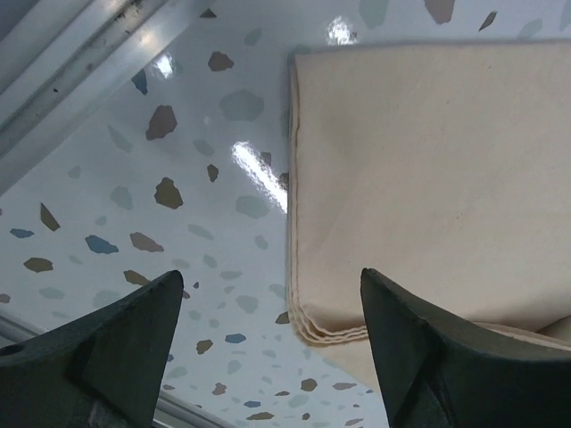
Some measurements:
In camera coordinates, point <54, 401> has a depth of 6.5 centimeters.
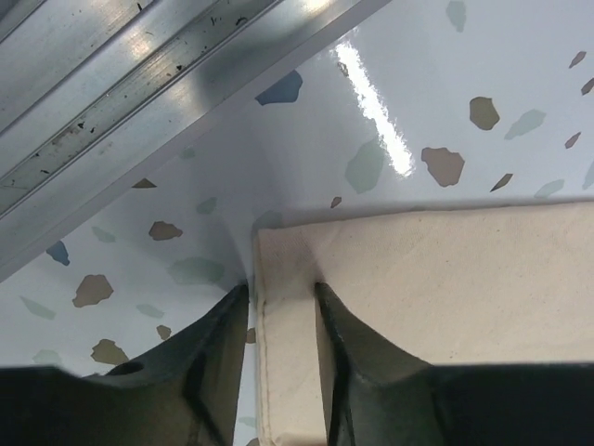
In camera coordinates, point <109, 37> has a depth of 9.2 centimeters.
